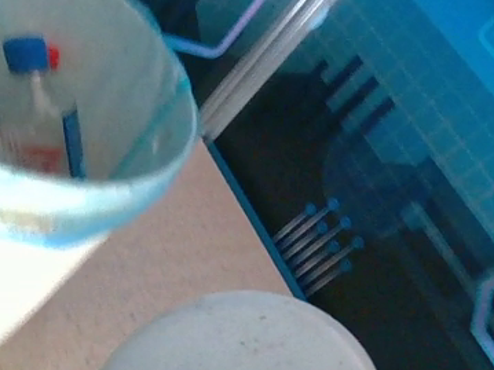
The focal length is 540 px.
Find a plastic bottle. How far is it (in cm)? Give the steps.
Pixel: (39, 120)
Edge pixels: (3, 112), (74, 104)
Size in the image = √((74 − 3)² + (112 − 104)²) = 71 px
True size ≈ 6.0 cm
Distance = focal length × true size / size in the image = 540 × 6.0 / 71 = 45.6 cm
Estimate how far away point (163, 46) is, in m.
0.432
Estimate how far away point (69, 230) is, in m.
0.300
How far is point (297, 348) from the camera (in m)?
0.069
